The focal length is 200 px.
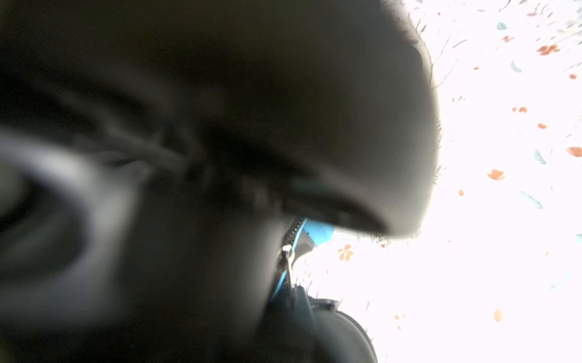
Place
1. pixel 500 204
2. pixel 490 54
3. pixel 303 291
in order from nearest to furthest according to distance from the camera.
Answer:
pixel 303 291 → pixel 500 204 → pixel 490 54

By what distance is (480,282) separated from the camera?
13.8cm

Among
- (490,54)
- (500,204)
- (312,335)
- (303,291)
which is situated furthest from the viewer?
(490,54)

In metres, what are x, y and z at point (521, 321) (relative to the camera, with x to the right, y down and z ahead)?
(0.139, 0.079, 0.122)

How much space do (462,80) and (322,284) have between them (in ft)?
0.897

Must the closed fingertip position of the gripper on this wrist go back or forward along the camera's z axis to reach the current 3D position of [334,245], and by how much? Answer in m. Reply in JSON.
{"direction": "forward", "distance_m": 0.092}

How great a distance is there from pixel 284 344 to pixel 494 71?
335 millimetres

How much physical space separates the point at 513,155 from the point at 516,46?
16.5 cm

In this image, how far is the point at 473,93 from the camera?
226 millimetres

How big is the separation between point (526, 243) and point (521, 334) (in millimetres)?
57

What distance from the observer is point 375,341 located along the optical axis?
0.458 feet

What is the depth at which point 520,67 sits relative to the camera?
0.734 ft

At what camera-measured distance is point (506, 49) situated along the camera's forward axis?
0.245 metres

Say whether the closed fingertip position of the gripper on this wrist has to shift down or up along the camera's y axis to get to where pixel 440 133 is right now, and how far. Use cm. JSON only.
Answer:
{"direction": "up", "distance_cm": 9.8}

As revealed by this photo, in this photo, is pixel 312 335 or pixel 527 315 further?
pixel 527 315

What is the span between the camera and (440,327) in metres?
0.133

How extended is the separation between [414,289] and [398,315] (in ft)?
0.070

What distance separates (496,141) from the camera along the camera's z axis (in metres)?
0.188

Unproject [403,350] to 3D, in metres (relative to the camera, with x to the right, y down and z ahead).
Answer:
(0.073, 0.103, 0.133)

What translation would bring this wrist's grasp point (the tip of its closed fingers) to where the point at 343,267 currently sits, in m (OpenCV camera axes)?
(0.045, 0.017, 0.079)

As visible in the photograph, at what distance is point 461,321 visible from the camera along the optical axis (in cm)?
13.1

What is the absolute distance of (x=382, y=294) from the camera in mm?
153

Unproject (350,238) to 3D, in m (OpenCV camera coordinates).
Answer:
(0.053, 0.048, 0.185)

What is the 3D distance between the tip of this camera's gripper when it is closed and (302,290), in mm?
8

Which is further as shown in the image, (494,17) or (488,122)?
(494,17)

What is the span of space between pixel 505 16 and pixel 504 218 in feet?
0.982

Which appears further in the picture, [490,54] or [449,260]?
[490,54]
